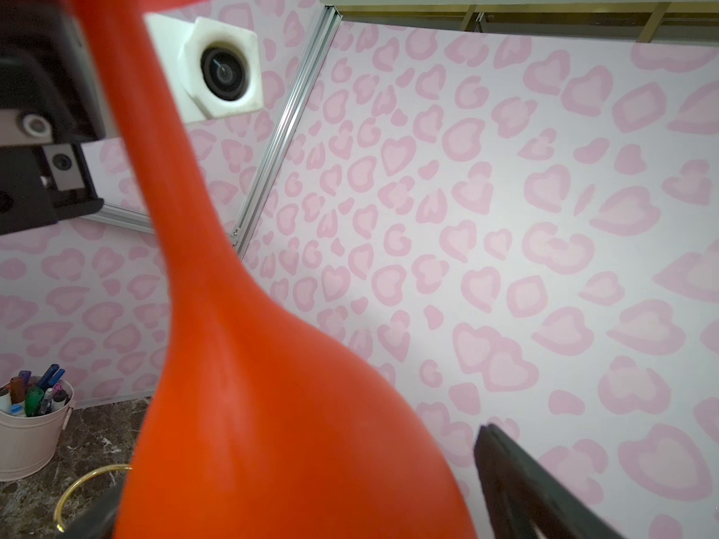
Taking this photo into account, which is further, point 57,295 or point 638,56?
point 57,295

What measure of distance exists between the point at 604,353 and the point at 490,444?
0.417 m

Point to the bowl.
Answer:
(280,421)

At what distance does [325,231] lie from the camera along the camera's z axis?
0.647 m

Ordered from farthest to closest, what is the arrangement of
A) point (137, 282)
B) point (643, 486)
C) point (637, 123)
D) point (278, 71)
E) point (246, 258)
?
1. point (246, 258)
2. point (278, 71)
3. point (137, 282)
4. point (637, 123)
5. point (643, 486)

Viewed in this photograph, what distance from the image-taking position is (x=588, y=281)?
42.3cm

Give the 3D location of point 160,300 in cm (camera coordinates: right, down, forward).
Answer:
(-47.7, 7.0, 68.1)

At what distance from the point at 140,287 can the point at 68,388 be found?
0.717ft

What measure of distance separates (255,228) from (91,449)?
20.81 inches

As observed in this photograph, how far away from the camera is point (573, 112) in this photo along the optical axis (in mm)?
458

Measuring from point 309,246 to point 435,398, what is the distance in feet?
1.230

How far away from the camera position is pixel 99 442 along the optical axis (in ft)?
1.771

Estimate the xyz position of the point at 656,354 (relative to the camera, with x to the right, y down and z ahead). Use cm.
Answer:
(34.4, 9.3, 38.2)

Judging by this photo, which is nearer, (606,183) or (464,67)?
(606,183)

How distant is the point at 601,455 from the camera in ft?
1.280

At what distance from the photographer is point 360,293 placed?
1.925ft

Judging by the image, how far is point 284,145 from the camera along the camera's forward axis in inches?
28.38

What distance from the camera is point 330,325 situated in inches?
23.94
